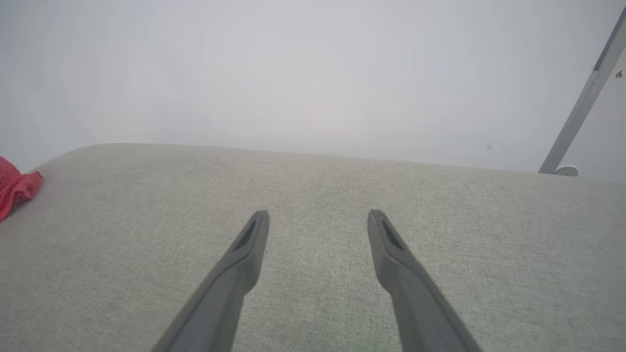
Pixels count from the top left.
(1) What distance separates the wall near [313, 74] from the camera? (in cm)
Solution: 44.8 cm
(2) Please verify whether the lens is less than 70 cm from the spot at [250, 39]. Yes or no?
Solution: yes
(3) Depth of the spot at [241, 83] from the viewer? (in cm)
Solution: 49.0 cm
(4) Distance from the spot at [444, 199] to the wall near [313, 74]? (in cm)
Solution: 31.8 cm
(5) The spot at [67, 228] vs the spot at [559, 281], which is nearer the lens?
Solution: the spot at [559, 281]
